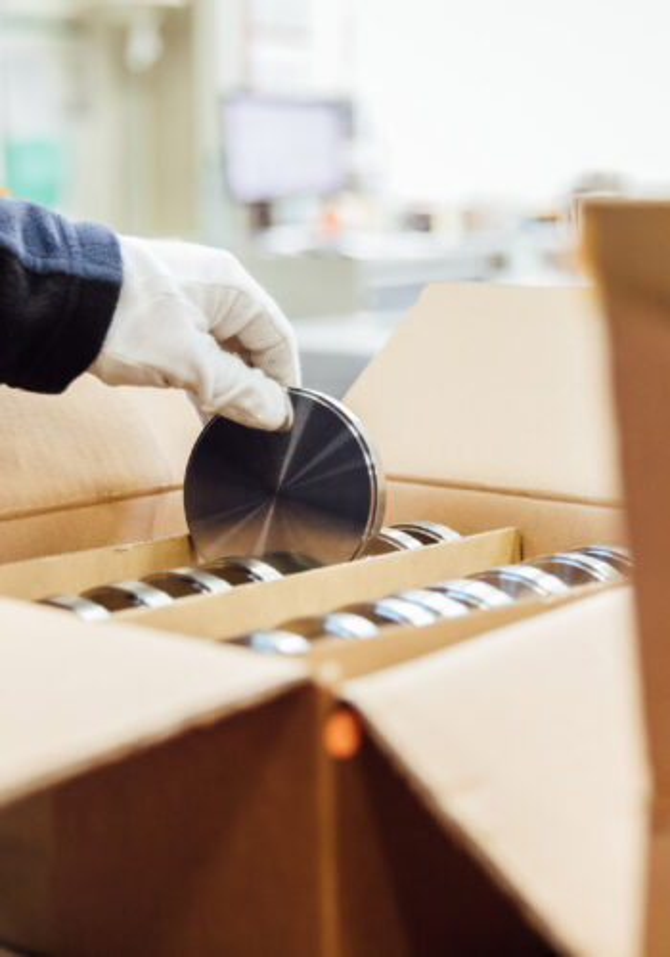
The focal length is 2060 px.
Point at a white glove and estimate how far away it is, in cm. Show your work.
Pixel: (198, 332)
Edge pixels: (123, 267), (291, 408)
Size in pixels = sqrt((291 - 123)^2 + (408 - 267)^2) = 219 px
True size: about 11.5 cm
Distance = focal length * true size / size in pixels = 2060 * 11.5 / 219 = 108.2 cm
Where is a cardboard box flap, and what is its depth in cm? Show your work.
Pixel: (496, 393)
Edge pixels: (362, 374), (611, 412)
Size in pixels = sqrt((611 - 362)^2 + (412 - 374)^2) = 252 px
True size: about 15.5 cm
Distance = focal length * true size / size in pixels = 2060 * 15.5 / 252 = 126.7 cm
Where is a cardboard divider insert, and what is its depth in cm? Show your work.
Pixel: (328, 586)
Edge pixels: (117, 617), (515, 544)
Size in pixels = sqrt((515 - 117)^2 + (617 - 544)^2) = 405 px
True size: about 21.2 cm
Distance = focal length * true size / size in pixels = 2060 * 21.2 / 405 = 107.8 cm
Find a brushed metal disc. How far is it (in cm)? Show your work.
Pixel: (286, 485)
Edge pixels: (184, 498), (381, 473)
Size in pixels = sqrt((381 - 184)^2 + (498 - 473)^2) = 199 px
True size: about 11.3 cm
Distance = focal length * true size / size in pixels = 2060 * 11.3 / 199 = 117.0 cm
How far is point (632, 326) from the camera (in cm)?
80.6
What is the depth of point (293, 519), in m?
1.17
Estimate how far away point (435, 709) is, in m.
0.81
